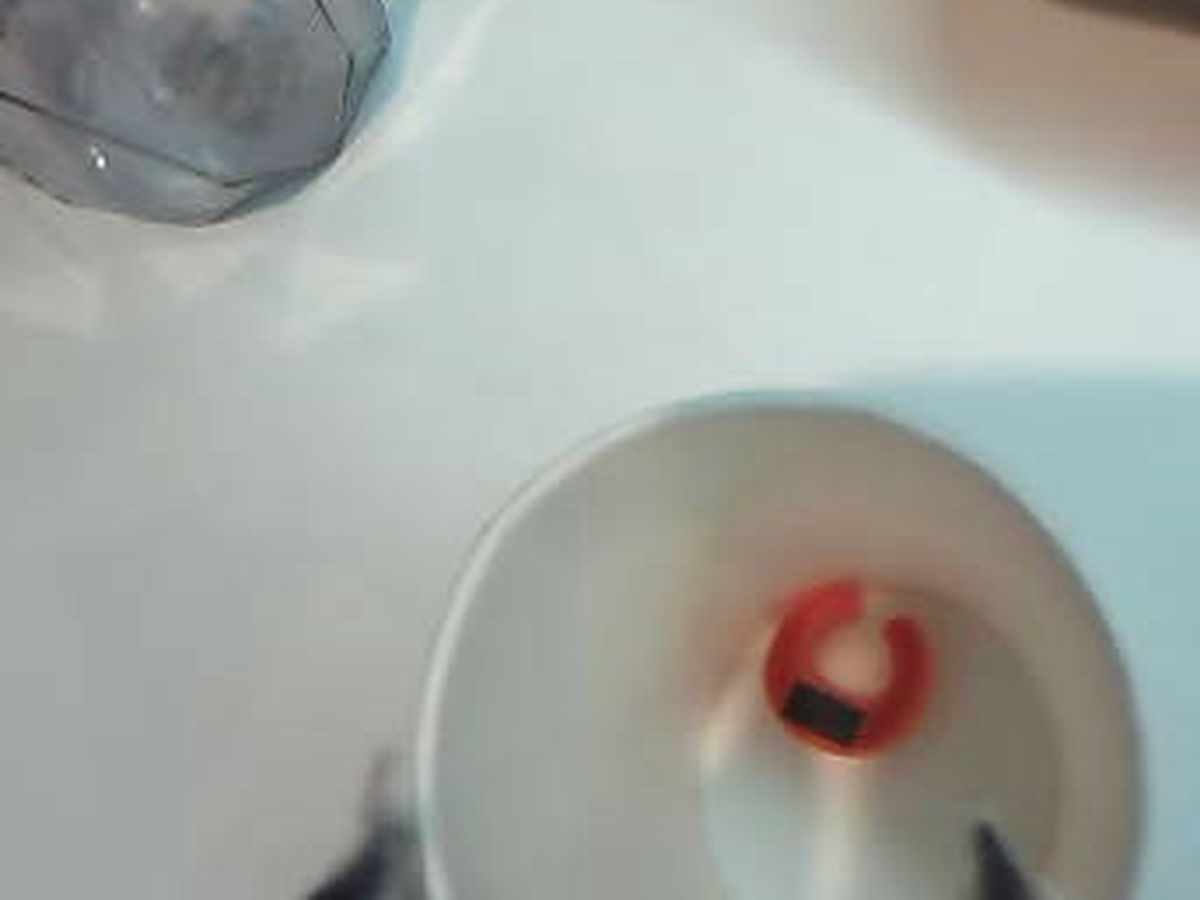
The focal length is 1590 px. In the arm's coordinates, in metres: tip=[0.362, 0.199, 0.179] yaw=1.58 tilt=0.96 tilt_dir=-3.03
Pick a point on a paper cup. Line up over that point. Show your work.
Paper cup: at (781, 772)
Going straight down, the gripper lands at: (915, 880)
Error right in the image ≈ -0.019 m
Error up in the image ≈ 0.014 m
Image right, in the arm's axes = (cos(yaw), sin(yaw)) = (cos(1.58), sin(1.58)) = (-0.009, 1.000)
Image up, in the arm's axes = (-sin(yaw), cos(yaw)) = (-1.000, -0.009)
Move = error right × image right + error up × image up = -0.019 × (-0.009, 1.000) + 0.014 × (-1.000, -0.009) = (-0.014, -0.019) m
Goal = tip + move = (0.362, 0.199) + (-0.014, -0.019) = (0.348, 0.180) m
Distance to move = √((-0.014)² + (-0.019)²) = 0.024 m
Lined up before moving (within 0.02 m)? 0.024 ≥ 0.02, so no
